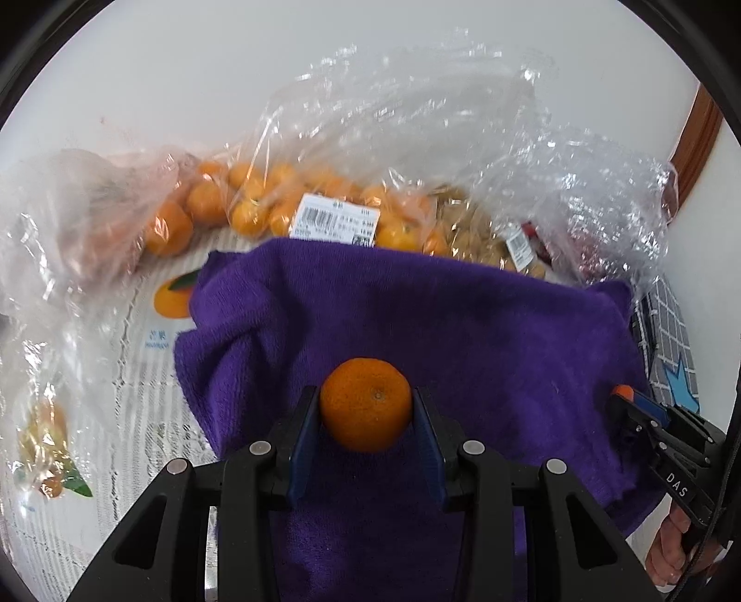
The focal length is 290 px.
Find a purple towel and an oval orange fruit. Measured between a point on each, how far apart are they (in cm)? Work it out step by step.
Purple towel: pixel (521, 358), depth ≈ 18.4 cm
Oval orange fruit: pixel (366, 396), depth ≈ 10.4 cm
Gap in the image plane ≈ 11.2 cm
Depth gap = 18.4 - 10.4 = 8.0 cm
Straight-line distance = √(gap in the image plane² + depth gap²) = √(11.2² + 8.0²) = 13.8 cm
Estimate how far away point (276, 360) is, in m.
0.13
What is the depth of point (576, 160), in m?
0.19
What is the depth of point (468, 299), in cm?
18.5
